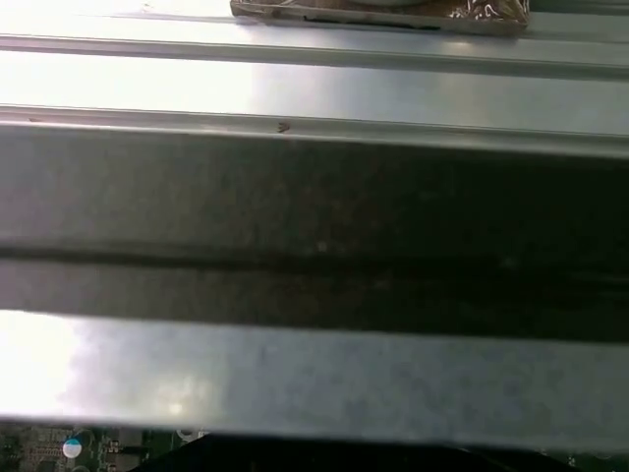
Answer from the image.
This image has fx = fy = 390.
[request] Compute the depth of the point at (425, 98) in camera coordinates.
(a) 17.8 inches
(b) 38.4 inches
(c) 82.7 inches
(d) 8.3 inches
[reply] (d)
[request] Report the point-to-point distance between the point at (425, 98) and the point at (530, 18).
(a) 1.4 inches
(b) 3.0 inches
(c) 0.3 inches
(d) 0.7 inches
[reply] (b)
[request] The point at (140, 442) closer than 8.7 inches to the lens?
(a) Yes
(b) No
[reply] (a)
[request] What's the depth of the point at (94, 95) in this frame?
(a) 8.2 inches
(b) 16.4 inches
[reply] (a)
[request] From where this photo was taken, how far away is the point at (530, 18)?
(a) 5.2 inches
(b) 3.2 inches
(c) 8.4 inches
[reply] (c)
